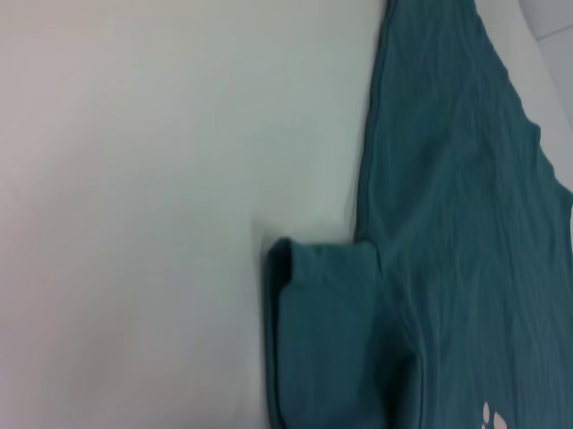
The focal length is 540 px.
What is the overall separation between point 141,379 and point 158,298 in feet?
0.082

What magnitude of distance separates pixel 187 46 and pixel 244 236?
0.256ft

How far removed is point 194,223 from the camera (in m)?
0.196

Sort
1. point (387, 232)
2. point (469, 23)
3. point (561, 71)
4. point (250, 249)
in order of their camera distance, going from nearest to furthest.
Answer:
point (250, 249), point (387, 232), point (469, 23), point (561, 71)

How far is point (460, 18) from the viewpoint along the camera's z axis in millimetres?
557

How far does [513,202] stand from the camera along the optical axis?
22.21 inches

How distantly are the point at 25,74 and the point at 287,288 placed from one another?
0.127 m

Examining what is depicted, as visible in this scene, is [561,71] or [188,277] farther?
[561,71]

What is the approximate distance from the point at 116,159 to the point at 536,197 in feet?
1.949

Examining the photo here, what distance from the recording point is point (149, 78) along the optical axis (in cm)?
19.4

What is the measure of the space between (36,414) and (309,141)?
17.9cm

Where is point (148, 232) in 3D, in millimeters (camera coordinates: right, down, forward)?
(-43, 5, 178)

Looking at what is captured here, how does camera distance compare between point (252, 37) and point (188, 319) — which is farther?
point (252, 37)

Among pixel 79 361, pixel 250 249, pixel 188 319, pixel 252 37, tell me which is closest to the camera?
pixel 79 361

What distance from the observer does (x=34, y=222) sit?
14.8 cm

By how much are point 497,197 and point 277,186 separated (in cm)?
34.8

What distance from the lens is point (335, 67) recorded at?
1.037 ft

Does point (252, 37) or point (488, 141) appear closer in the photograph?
point (252, 37)

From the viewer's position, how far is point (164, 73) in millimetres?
201

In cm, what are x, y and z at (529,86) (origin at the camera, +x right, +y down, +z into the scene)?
(36.3, -19.3, 80.5)

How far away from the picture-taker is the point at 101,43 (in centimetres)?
18.1

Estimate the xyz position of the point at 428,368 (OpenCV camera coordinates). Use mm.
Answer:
(83, 85, 308)

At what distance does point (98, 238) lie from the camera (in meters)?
0.162
